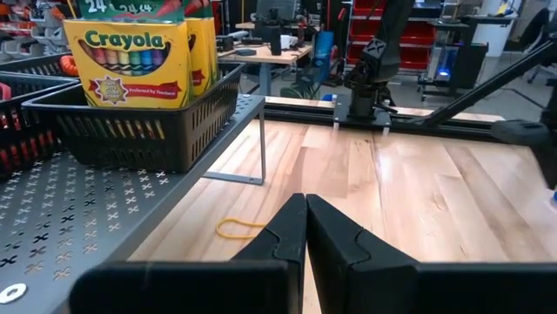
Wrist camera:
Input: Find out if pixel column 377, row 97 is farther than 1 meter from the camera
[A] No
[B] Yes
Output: A
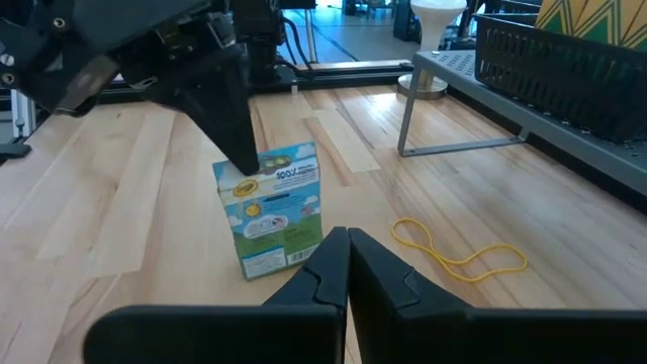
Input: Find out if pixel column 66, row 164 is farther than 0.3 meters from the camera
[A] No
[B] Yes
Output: B
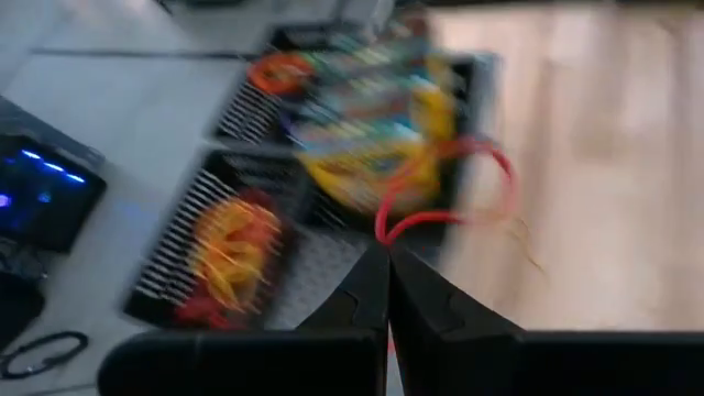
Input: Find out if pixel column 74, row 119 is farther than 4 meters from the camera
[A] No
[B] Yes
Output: A
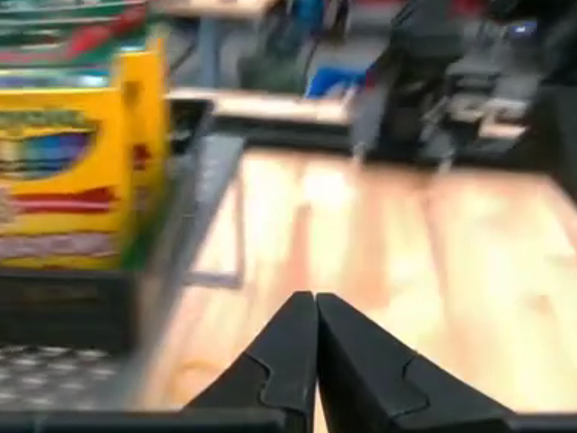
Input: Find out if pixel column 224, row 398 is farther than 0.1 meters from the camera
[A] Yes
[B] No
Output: B
